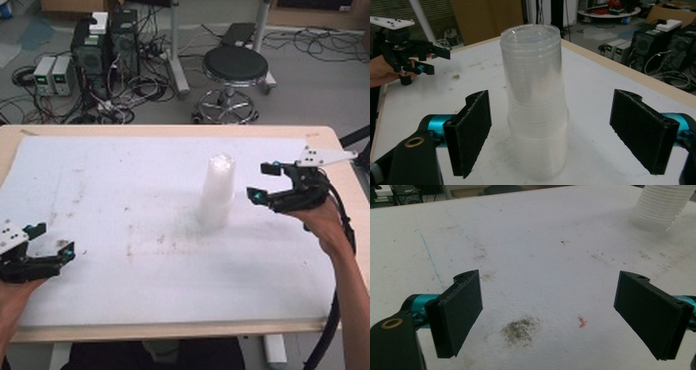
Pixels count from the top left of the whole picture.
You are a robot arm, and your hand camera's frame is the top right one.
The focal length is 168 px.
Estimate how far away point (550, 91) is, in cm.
14.0
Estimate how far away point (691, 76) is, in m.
1.31
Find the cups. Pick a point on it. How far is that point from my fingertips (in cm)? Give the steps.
Where the fingertips would meet: at (546, 102), depth ≈ 11.2 cm
Cups: at (535, 100), depth ≈ 14.2 cm
Forward = object depth - fingertip depth = 14.2 - 11.2 = 3.0 cm
Right of the fingertips ≈ -0.6 cm
Down from the fingertips ≈ 0.1 cm
Distance = √(forward² + right² + down²) = √(3.0² + (-0.6)² + 0.1²) = 3.1 cm
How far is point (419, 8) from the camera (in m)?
1.87
